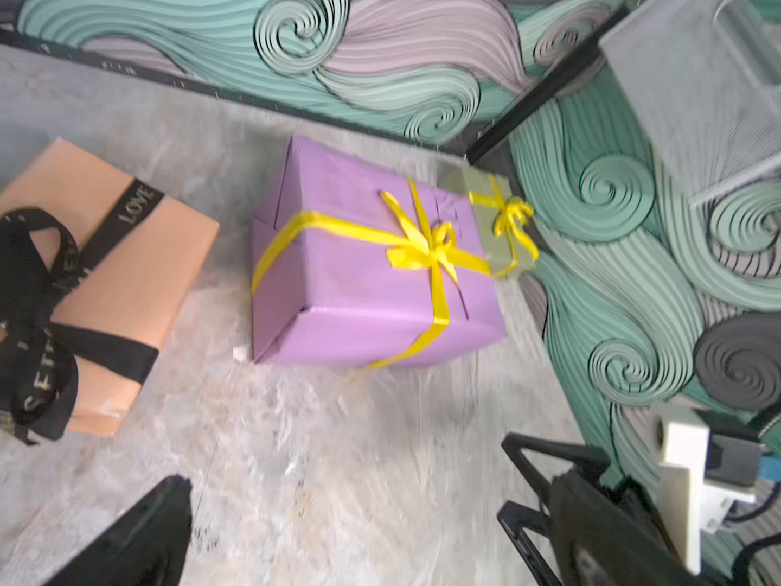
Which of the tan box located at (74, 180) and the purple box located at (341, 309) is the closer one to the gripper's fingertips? The purple box
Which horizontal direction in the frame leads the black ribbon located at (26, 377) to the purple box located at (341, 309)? Right
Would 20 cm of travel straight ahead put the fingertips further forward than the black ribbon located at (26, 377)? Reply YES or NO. YES
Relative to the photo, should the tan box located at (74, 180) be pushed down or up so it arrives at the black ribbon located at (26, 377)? Down
